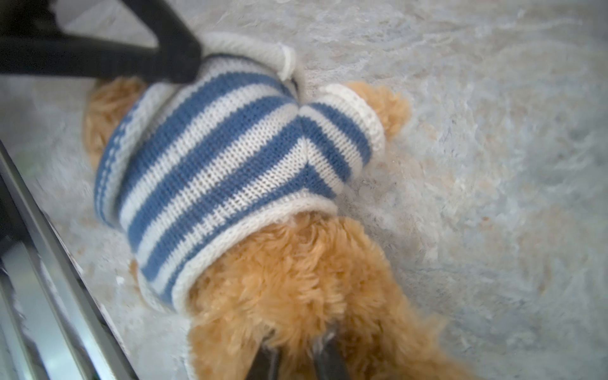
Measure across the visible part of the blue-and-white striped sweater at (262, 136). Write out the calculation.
Actual size ≈ 11.7 cm
Edges: (122, 229), (340, 85)
Size in pixels = √((340 - 122)² + (229 - 85)²) = 261 px
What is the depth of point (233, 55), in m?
0.097
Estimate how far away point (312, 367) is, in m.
0.070
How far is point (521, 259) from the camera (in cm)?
16.4
